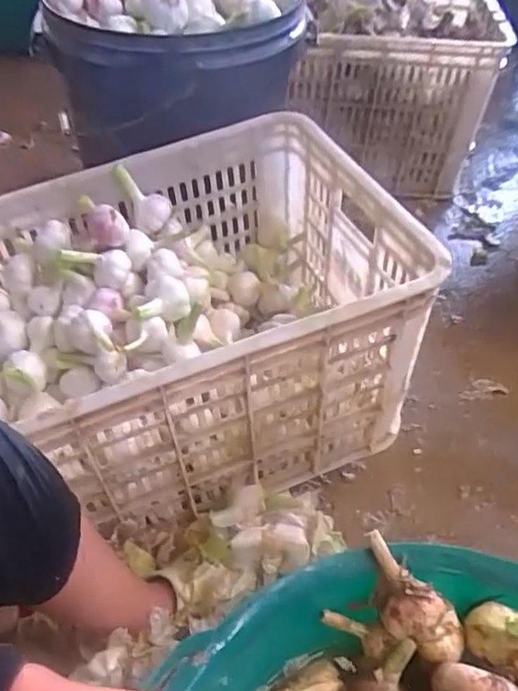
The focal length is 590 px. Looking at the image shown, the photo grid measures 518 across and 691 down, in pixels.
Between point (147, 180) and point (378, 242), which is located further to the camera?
point (147, 180)

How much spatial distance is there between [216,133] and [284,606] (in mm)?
563

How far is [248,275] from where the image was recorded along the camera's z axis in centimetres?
81.8

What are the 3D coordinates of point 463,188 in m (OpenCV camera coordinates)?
(0.428, -0.317, 1.342)

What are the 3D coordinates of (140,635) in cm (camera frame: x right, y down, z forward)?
(-11.7, 28.7, 53.7)

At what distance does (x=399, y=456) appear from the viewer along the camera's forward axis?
84.4 centimetres

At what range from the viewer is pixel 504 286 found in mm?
1124

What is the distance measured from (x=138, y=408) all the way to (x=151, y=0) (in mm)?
589

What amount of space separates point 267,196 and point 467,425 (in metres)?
0.441

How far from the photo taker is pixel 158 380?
19.83 inches

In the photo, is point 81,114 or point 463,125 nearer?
point 81,114

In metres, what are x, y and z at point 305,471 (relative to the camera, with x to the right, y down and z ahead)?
(0.059, 0.165, 0.748)

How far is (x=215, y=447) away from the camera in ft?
2.087

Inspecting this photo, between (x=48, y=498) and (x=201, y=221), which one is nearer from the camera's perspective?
(x=48, y=498)

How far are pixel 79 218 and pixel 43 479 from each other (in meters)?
0.415

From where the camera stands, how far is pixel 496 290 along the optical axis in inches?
43.96

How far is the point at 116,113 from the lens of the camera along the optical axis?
0.915 meters

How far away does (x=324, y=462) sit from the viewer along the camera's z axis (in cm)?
75.4

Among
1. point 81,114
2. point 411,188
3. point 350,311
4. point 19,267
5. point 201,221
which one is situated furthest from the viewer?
point 411,188

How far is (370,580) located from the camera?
21.38 inches

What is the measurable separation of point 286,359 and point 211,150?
1.103 ft

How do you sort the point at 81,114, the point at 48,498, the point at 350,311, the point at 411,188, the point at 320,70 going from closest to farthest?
the point at 48,498
the point at 350,311
the point at 81,114
the point at 320,70
the point at 411,188

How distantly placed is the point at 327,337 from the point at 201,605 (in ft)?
0.981
